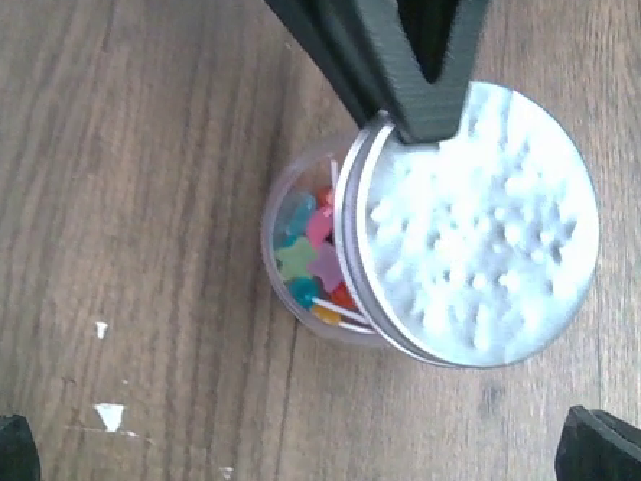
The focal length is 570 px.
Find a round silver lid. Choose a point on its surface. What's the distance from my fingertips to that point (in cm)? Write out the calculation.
Where the fingertips would meet: pixel (298, 446), depth ≈ 9.5 cm
Round silver lid: pixel (469, 231), depth ≈ 15.7 cm
Ahead = object depth - fingertip depth = 15.7 - 9.5 = 6.2 cm
Right of the fingertips ≈ 4.8 cm
Down from the fingertips ≈ -3.7 cm
Straight-line distance = √(ahead² + right² + down²) = √(6.2² + 4.8² + (-3.7)²) = 8.7 cm
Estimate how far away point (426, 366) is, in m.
0.256
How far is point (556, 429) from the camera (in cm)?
24.5
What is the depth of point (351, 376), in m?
0.257
